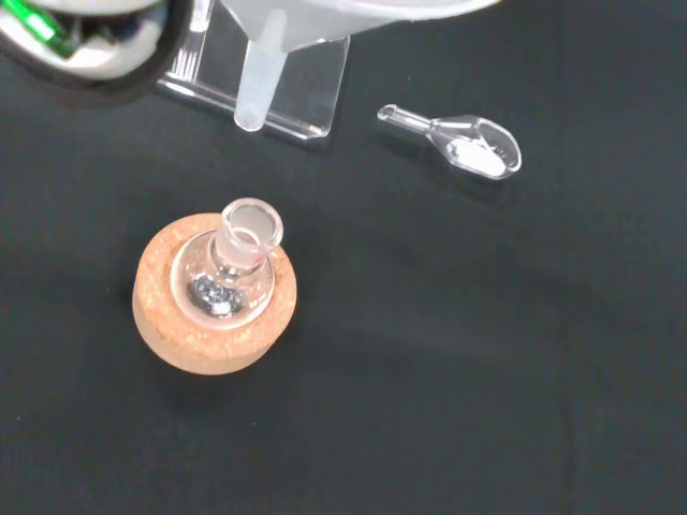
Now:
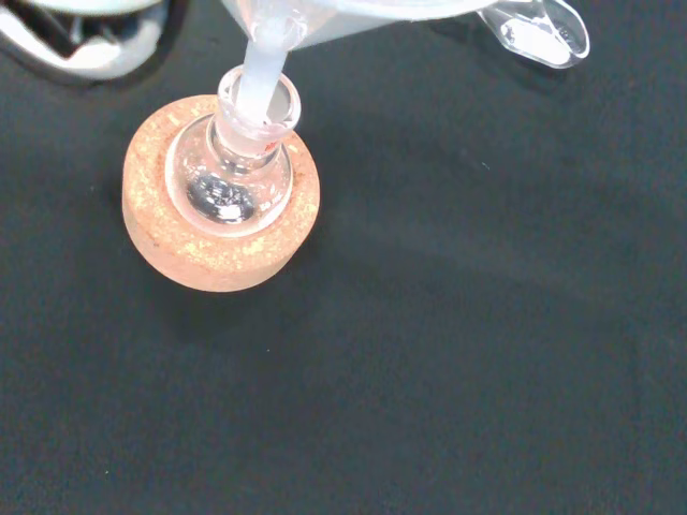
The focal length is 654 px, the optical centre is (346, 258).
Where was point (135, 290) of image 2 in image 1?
[143, 374]
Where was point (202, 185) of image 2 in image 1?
[201, 287]
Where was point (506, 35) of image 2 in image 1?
[451, 153]
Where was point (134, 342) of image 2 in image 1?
[142, 419]
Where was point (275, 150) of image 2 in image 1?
[261, 262]
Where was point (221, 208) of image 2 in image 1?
[214, 305]
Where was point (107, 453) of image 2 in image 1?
[120, 514]
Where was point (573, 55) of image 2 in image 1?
[507, 168]
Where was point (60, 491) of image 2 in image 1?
out of view
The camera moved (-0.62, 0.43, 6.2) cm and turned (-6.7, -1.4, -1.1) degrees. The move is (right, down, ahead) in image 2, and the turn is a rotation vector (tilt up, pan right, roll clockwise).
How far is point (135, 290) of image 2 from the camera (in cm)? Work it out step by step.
Same point in image 1: (143, 374)
Lens distortion: small
With the camera's turn undone = (143, 374) rotated by (6.7, 1.4, 1.1) degrees = (162, 292)
Disparity in x = 162 - 135 = 27 px
Pixels from centre = 162 - 346 = -184 px
Depth = (focal length * move right - pixels from centre * move ahead) / disparity = (654 * (-0.62) - (-184) * 6.2) / 27 = (-405.48 - (-1140.8)) / 27 = 735.32 / 27 = 27.2 cm
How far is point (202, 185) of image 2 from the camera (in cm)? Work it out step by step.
Same point in image 1: (201, 287)
Lens distortion: small
With the camera's turn undone = (201, 287) rotated by (6.7, 1.4, 1.1) degrees = (218, 208)
Disparity in y = 208 - 185 = 23 px
Pixels from centre = 208 - 258 = -50 px
Depth = (focal length * move down - pixels from centre * move ahead) / disparity = (654 * 0.43 - (-50) * 6.2) / 23 = (281.22 - (-310)) / 23 = 591.22 / 23 = 25.7 cm
